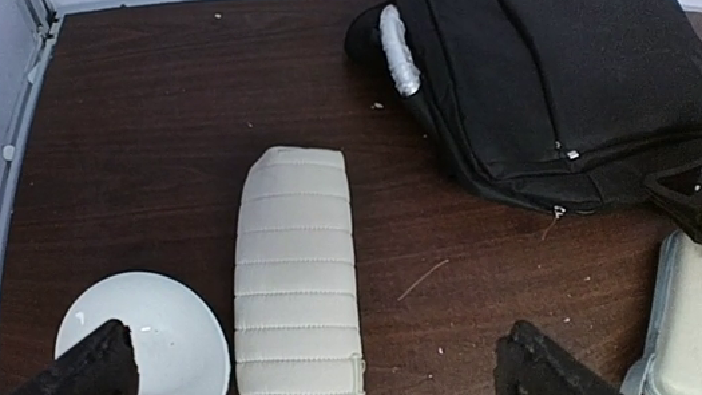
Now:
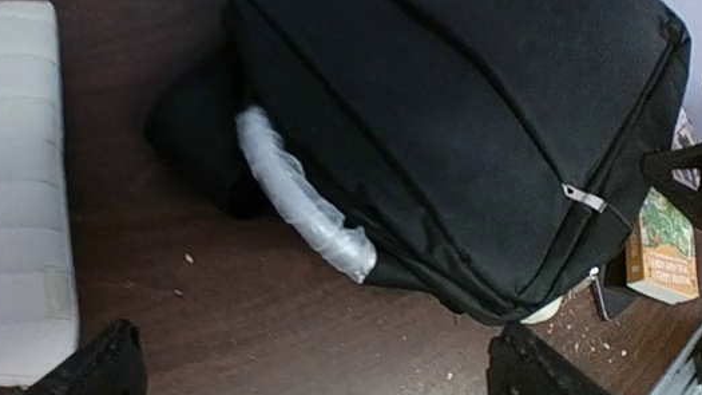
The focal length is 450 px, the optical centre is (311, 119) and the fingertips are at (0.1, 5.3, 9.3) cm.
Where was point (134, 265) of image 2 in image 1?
[399, 355]
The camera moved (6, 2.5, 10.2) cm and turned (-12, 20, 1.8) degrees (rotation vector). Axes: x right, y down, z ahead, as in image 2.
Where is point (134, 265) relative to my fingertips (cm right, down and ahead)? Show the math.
In image 1: (399, 355)
Lens distortion: too large to triangulate
Depth by eye ≈ 23.9 cm
Right of the camera ≈ -10.3 cm
Down from the camera ≈ 8.5 cm
Offset = (right, down, depth) - fingertips = (-10.3, 8.5, 23.9) - (0.1, 5.3, 9.3) = (-10.4, 3.2, 14.6) cm
Is that point where the fingertips would close? no
